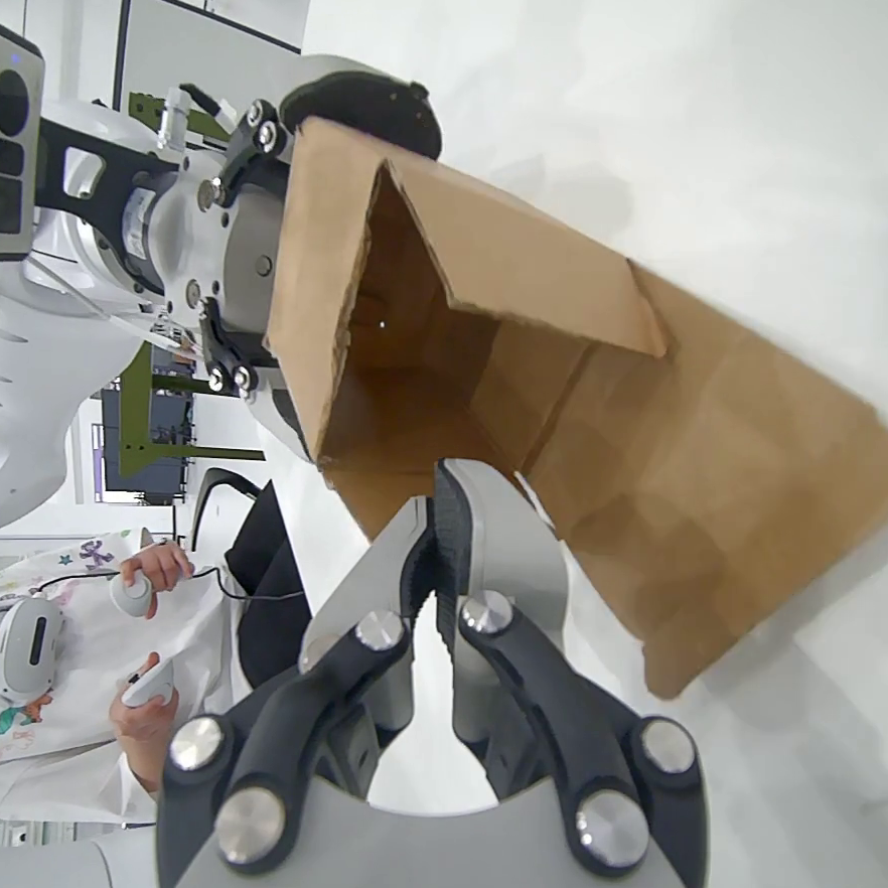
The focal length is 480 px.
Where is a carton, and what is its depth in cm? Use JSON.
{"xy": [712, 456], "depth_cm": 12.0}
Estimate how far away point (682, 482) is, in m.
0.127
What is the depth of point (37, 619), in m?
0.680
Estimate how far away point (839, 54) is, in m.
0.097
